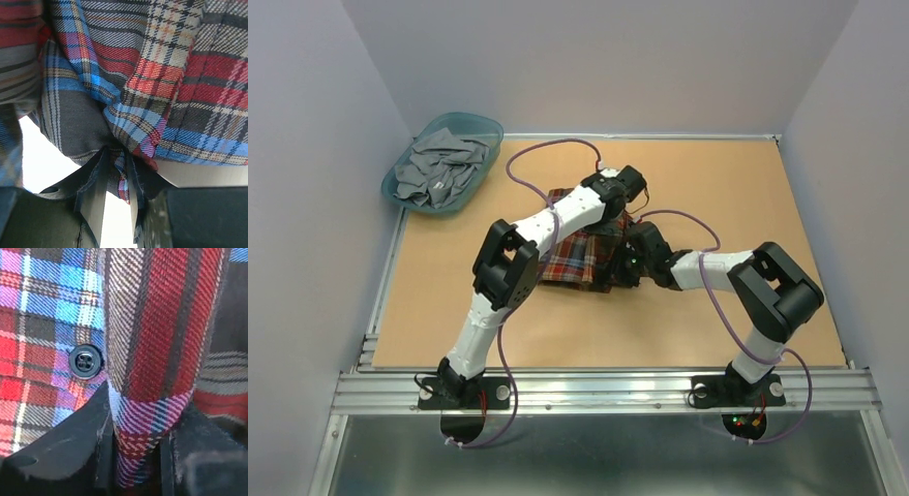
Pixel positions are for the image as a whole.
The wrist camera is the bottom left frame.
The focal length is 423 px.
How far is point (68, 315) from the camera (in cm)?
16.3
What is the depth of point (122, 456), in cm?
8.8
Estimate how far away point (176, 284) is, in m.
0.075
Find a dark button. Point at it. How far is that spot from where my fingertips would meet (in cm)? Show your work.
Where the fingertips would meet: pixel (146, 380), depth ≈ 14.9 cm
Dark button: pixel (86, 360), depth ≈ 16.7 cm
Ahead = object depth − fingertip depth = 16.7 − 14.9 = 1.8 cm
Right of the fingertips ≈ -2.4 cm
Down from the fingertips ≈ -0.6 cm
Distance = √(ahead² + right² + down²) = √(1.8² + (-2.4)² + (-0.6)²) = 3.1 cm
